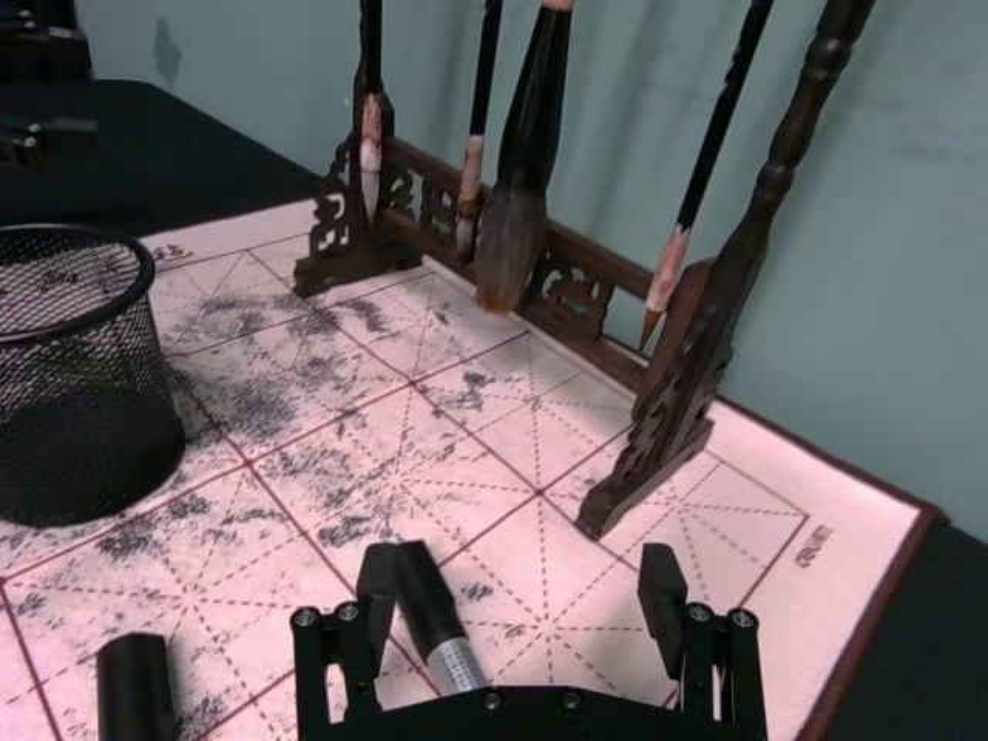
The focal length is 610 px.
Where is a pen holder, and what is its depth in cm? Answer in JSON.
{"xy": [70, 372], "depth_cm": 21.9}
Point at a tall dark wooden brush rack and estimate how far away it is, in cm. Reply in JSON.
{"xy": [681, 385], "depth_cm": 26.1}
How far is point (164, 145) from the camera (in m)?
0.59
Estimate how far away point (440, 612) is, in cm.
22.6
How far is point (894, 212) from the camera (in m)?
0.30
